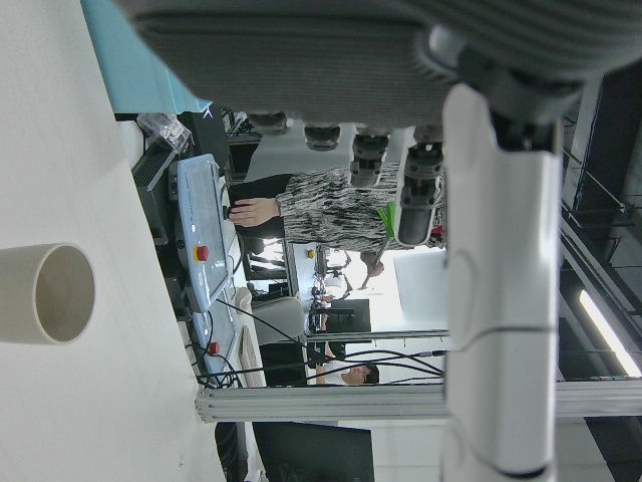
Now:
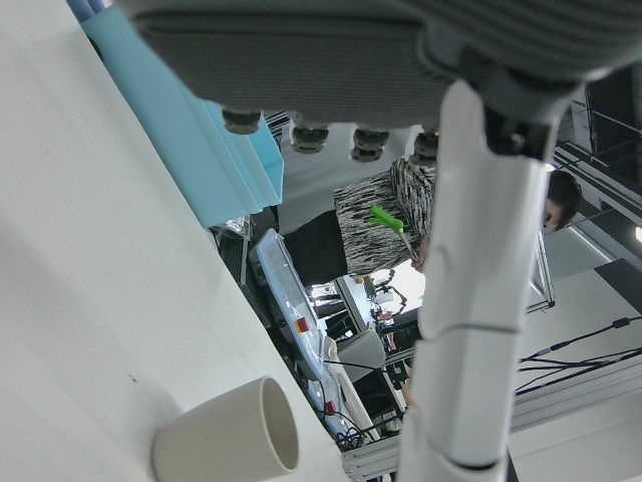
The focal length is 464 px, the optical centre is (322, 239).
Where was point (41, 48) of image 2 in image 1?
out of view
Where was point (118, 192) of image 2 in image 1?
[3, 21]
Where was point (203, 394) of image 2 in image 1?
hidden
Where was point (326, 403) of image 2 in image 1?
[211, 342]
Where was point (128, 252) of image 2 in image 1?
out of view
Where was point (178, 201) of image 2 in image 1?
[88, 69]
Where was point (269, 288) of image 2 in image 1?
[178, 205]
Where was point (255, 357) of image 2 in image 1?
[124, 258]
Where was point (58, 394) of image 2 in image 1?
out of view
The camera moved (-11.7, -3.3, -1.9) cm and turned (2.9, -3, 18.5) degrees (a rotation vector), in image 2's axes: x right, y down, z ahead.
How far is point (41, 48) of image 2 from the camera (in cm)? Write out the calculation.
Match in image 1: out of view, so can't triangulate
Depth by eye ≈ 45.1 cm
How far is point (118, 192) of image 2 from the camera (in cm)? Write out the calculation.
Match in image 1: (3, 21)
Lens distortion: small
With the camera's turn undone = (3, 21) rotated by (-2.9, 3, -18.5) degrees = (-4, 158)
Shift in x = -4 - 118 = -122 px
Pixels from centre = -4 - 322 = -326 px
Depth = (focal length × move right - pixels from centre × move ahead) / shift = (464 × (-11.7) - (-326) × (-1.9)) / (-122) = (-5428.8 - 619.4) / (-122) = -6048.2 / (-122) = 49.6 cm
